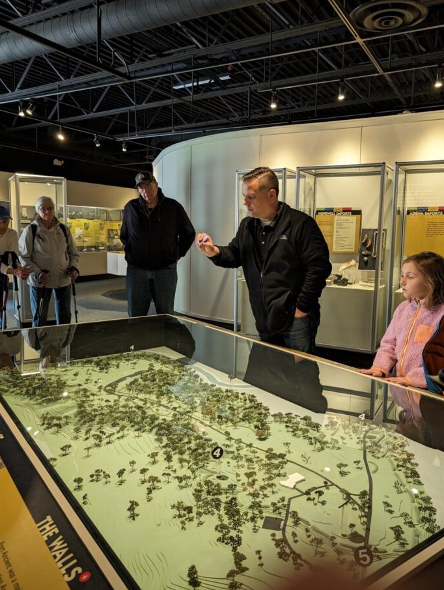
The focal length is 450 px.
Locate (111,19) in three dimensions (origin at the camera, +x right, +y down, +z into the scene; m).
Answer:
(-1.29, -3.23, 5.23)

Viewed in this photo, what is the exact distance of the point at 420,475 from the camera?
1204mm

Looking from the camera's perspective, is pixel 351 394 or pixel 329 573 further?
pixel 351 394

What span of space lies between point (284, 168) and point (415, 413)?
500cm

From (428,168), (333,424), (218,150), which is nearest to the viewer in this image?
(333,424)

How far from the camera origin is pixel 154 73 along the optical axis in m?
6.95

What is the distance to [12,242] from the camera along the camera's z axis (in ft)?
15.8

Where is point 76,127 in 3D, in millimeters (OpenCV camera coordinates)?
(-3423, -3930, 10535)

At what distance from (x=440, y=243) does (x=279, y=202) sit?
322 cm

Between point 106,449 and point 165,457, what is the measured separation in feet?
0.63

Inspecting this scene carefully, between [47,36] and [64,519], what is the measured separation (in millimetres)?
6453

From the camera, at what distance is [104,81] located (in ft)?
27.0

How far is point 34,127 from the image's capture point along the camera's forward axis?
12.0 metres

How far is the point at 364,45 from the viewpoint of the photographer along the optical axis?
5025mm

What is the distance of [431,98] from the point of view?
10.4 metres

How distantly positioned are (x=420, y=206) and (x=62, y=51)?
183 inches

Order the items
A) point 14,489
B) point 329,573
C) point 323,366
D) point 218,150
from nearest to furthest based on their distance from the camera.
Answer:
point 329,573, point 14,489, point 323,366, point 218,150

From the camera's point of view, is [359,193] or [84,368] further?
[359,193]

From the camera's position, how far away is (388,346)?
2455 mm

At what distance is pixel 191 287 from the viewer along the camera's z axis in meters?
7.77

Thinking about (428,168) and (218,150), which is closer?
(428,168)

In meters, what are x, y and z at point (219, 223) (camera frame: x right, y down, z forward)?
(-0.05, -1.17, 7.31)

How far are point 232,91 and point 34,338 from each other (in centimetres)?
806
